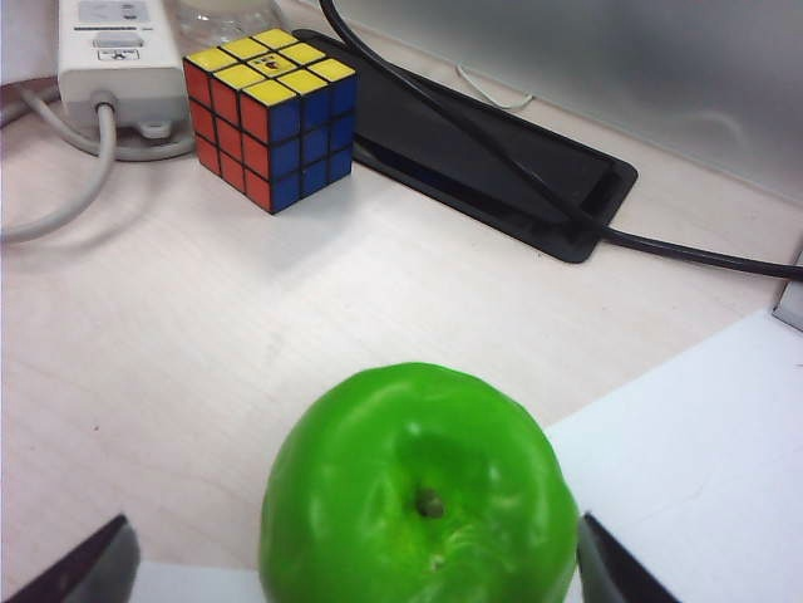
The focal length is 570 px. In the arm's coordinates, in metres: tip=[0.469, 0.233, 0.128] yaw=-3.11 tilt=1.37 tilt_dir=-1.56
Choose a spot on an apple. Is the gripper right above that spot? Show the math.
Apple: pixel (422, 503)
Where the gripper would land: (346, 580)
Error right in the picture: about 0.014 m
Error up in the picture: about 0.016 m
Picture right, in the arm's axes = (cos(yaw), sin(yaw)) = (cos(-3.11), sin(-3.11)) = (-1.000, -0.032)
Picture up, in the arm's axes = (-sin(yaw), cos(yaw)) = (0.032, -1.000)
Move = error right * picture right + error up * picture up = 0.014 * (-1.000, -0.032) + 0.016 * (0.032, -1.000) = (-0.013, -0.016) m
Goal = tip + move = (0.469, 0.233) + (-0.013, -0.016) = (0.456, 0.217) m
Length of the move = sqrt((-0.013)^2 + (-0.016)^2) = 0.021 m
Lined up (within 0.02 m)? 0.021 >= 0.02, so no
